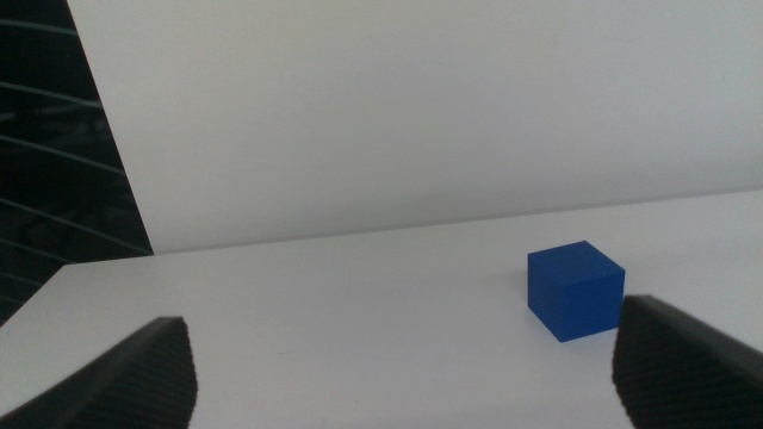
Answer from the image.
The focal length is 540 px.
In reality, the blue cube is 7.5 cm wide.
The camera is separated from the blue cube by 38.9 cm.
